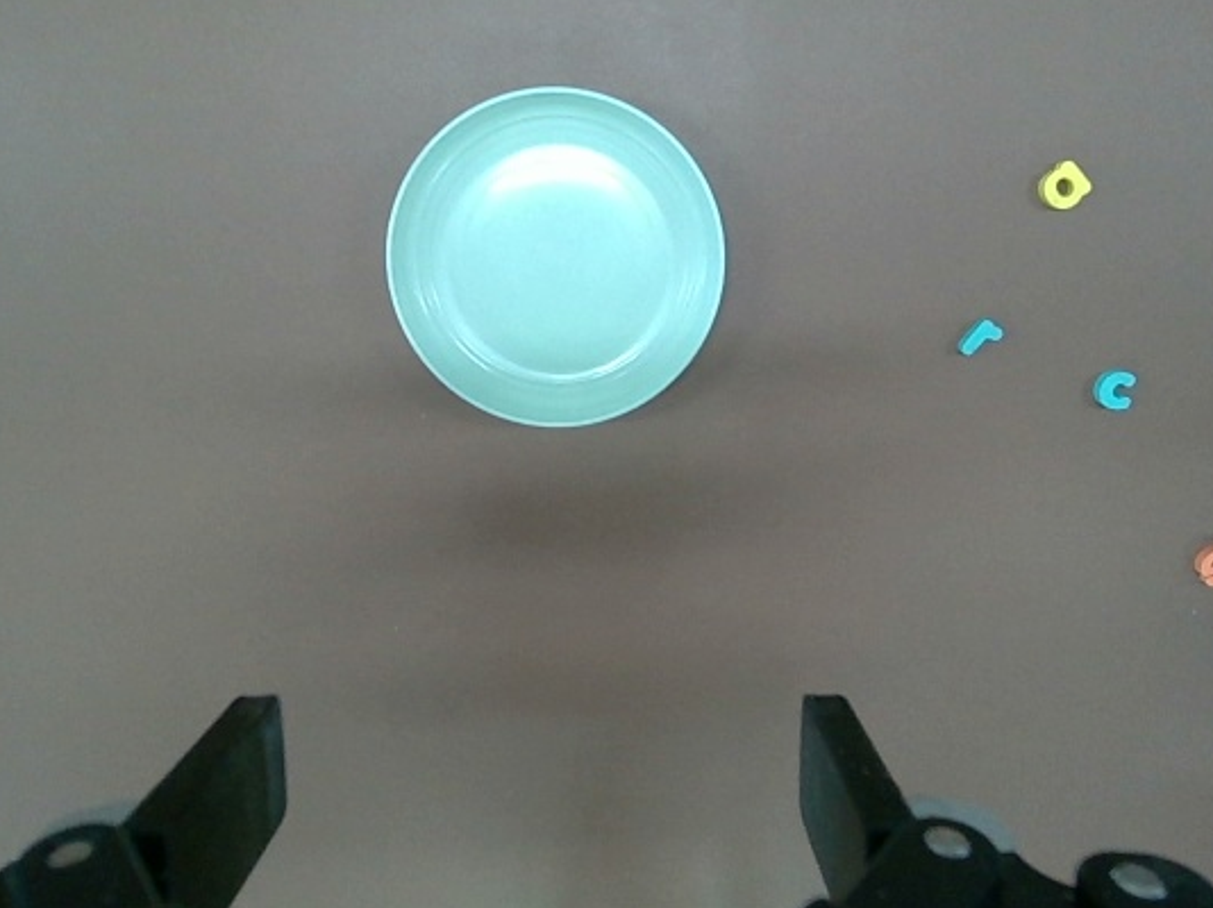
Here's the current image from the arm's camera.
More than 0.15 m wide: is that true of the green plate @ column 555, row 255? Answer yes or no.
Yes
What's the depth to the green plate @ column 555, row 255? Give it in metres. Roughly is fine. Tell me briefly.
The depth is 0.53 m.
